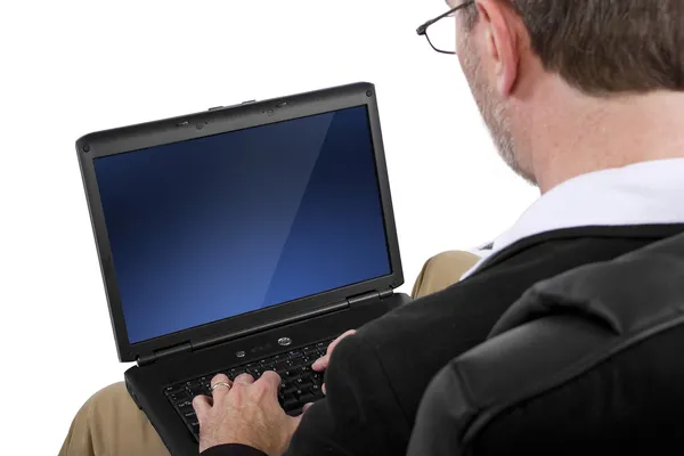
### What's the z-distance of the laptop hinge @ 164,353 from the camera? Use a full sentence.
The camera sees the laptop hinge @ 164,353 at a depth of 1.84 m.

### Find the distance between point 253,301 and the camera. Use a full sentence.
Along the camera's viewing axis, point 253,301 is 1.89 m out.

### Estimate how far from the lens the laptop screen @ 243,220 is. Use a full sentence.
The laptop screen @ 243,220 has a depth from the camera of 1.88 m.

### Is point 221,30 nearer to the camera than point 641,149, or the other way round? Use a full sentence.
Of point 641,149 and point 221,30, the one in front from the camera's view is point 641,149.

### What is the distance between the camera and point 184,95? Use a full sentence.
The distance between the camera and point 184,95 comes out to 2.60 m.

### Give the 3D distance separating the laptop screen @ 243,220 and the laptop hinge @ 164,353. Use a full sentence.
The Euclidean distance from the laptop screen @ 243,220 to the laptop hinge @ 164,353 measures 0.18 m.

